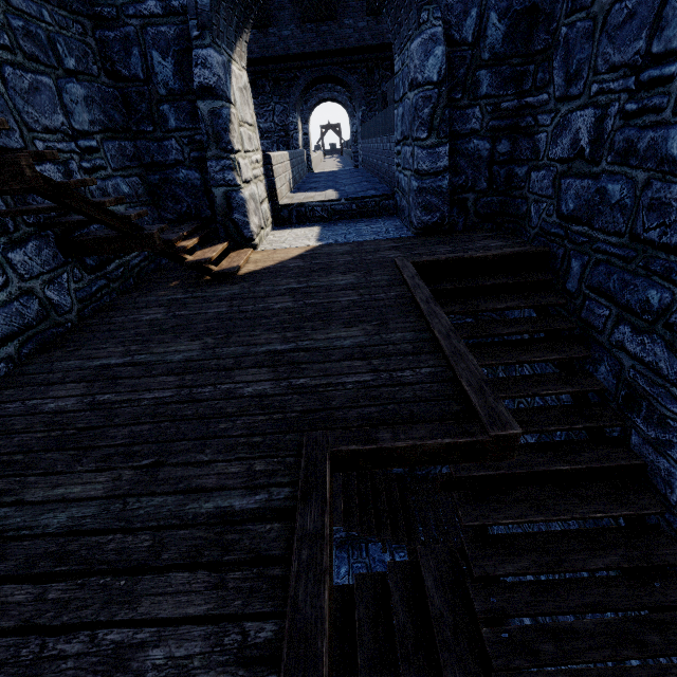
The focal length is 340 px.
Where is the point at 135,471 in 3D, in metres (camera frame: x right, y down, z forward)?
(-1.15, 0.76, 1.93)

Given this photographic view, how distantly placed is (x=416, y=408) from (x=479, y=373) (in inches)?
20.9

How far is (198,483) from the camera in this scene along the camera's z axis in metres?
1.81

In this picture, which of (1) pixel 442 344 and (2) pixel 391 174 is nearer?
(1) pixel 442 344

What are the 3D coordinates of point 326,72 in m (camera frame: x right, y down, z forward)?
(-0.51, -11.21, 14.26)

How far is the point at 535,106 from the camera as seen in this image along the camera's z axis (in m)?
4.78

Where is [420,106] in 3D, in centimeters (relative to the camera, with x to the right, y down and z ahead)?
(119, -338, 493)

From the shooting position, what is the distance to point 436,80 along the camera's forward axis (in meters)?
4.73

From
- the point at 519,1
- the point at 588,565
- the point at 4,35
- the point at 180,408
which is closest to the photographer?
the point at 180,408

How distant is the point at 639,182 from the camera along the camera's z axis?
128 inches

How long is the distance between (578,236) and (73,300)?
604cm

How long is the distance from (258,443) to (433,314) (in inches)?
76.5

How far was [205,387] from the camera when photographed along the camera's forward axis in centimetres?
257

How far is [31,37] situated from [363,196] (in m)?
5.51

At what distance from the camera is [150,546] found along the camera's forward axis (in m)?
1.54

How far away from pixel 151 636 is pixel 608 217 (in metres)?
4.96

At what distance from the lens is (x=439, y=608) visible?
2.81m

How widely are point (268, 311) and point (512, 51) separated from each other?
503 centimetres

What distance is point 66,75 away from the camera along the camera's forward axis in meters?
4.04

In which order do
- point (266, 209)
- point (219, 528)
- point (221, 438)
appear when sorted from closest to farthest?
point (219, 528) → point (221, 438) → point (266, 209)

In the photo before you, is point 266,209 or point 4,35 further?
point 266,209

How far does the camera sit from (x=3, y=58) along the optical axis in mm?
3277

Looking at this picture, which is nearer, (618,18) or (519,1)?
(618,18)
